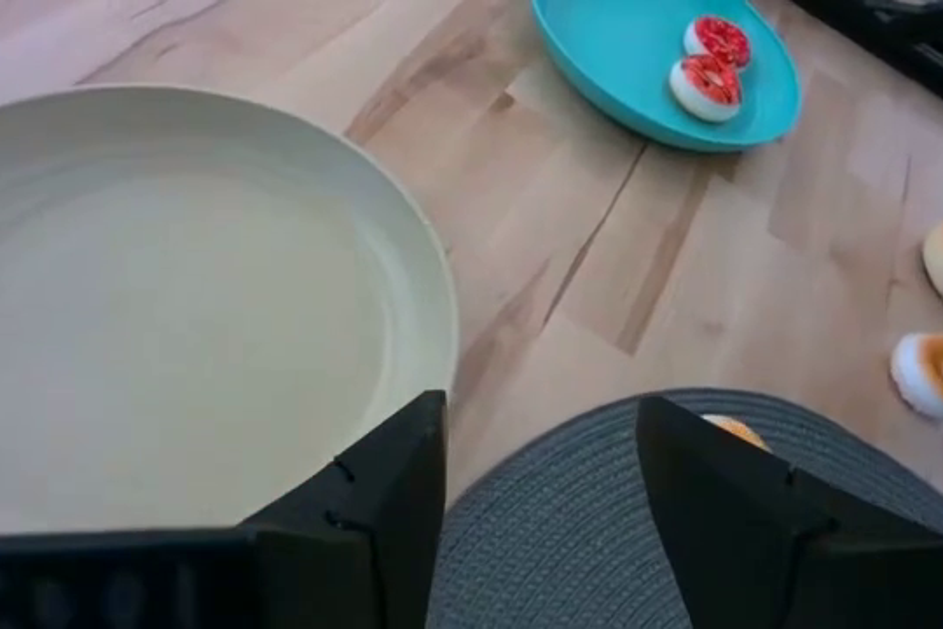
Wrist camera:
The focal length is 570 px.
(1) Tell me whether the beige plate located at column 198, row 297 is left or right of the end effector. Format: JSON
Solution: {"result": "left"}
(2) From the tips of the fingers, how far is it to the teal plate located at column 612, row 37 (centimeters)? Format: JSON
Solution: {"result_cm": 35.0}
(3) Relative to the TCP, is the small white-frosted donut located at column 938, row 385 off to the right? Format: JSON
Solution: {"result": true}
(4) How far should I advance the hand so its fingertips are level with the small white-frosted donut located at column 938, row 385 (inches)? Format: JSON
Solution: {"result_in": 7.0}
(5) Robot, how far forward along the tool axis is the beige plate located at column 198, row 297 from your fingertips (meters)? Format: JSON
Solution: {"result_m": 0.109}
